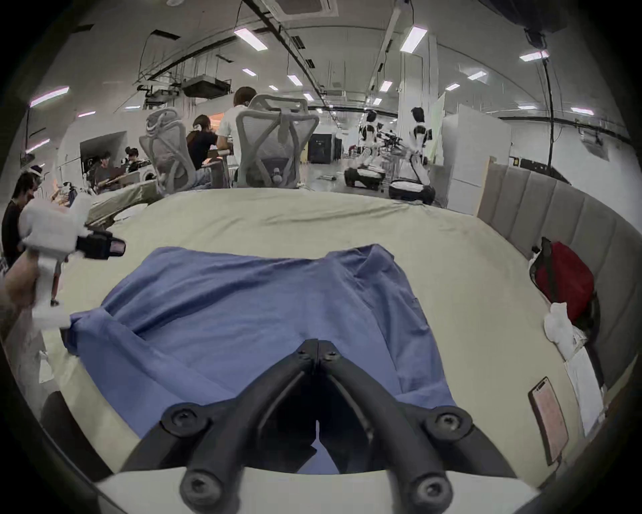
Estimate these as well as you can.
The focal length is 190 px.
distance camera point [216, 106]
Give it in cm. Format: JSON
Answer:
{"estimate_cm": 473.4}
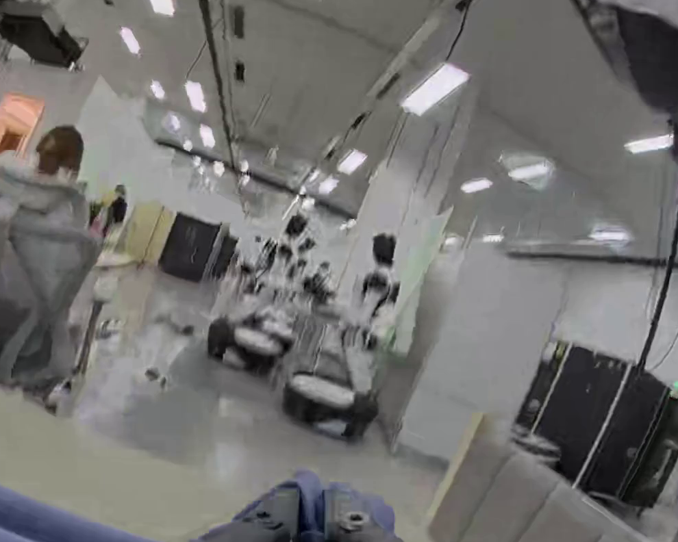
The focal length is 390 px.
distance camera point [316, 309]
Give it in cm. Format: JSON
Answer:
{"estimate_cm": 356.0}
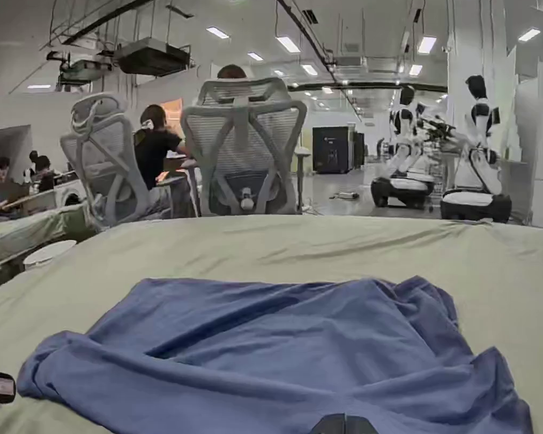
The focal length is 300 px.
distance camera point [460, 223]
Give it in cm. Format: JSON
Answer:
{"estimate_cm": 91.0}
